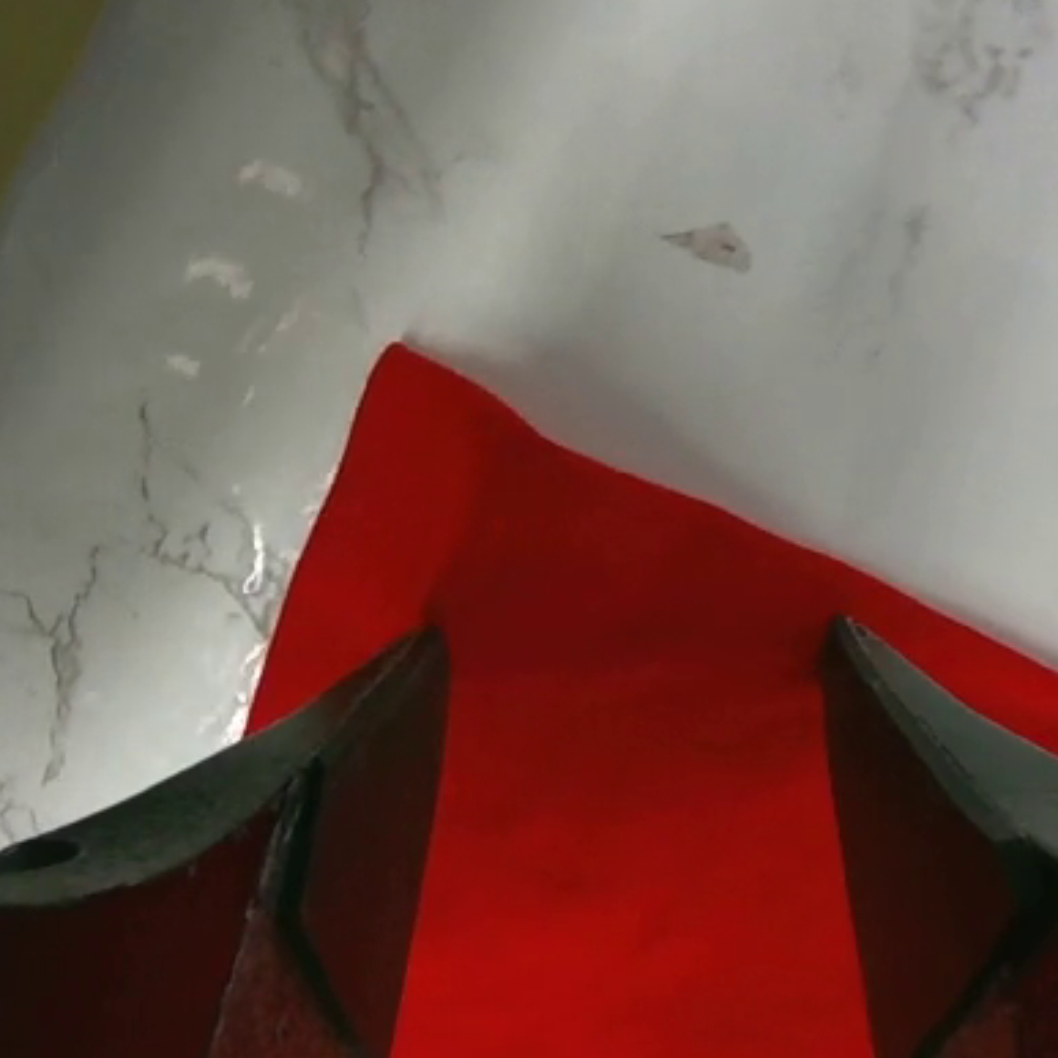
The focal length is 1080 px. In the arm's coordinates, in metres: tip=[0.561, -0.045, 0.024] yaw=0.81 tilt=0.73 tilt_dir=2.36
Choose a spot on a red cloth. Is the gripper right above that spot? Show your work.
Red cloth: at (627, 873)
Going straight down, the gripper lands at: (629, 651)
Offset right in the image ≈ 0.000 m
Offset up in the image ≈ -0.036 m
Image right, in the arm's axes = (cos(yaw), sin(yaw)) = (cos(0.81), sin(0.81)) = (0.689, 0.724)
Image up, in the arm's axes = (-sin(yaw), cos(yaw)) = (-0.724, 0.689)
Move = offset right × image right + offset up × image up = 0.000 × (0.689, 0.724) + (-0.036) × (-0.724, 0.689) = (0.026, -0.025) m
Goal = tip + move = (0.561, -0.045) + (0.026, -0.025) = (0.587, -0.070) m
Length of the move = √(0.026² + (-0.025)²) = 0.036 m
Lined up (within 0.02 m)? 0.036 ≥ 0.02, so no
